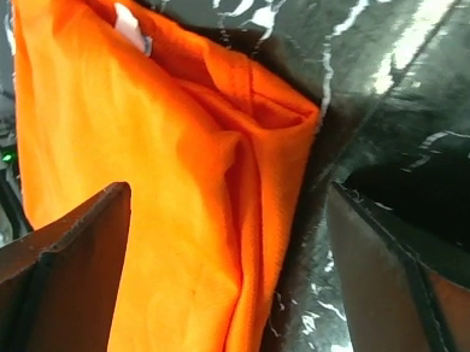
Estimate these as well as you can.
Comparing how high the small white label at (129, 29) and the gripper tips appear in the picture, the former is higher.
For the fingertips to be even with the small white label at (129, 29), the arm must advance 8 cm.
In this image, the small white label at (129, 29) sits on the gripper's left.
